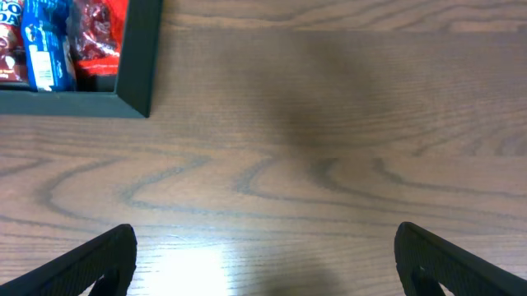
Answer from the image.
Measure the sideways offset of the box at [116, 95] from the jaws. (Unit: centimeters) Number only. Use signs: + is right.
-13.7
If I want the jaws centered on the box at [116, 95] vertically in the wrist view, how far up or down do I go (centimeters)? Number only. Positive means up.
1.1
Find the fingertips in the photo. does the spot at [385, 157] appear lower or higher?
higher
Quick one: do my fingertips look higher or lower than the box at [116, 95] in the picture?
lower
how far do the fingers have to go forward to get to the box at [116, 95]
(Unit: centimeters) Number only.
17.5
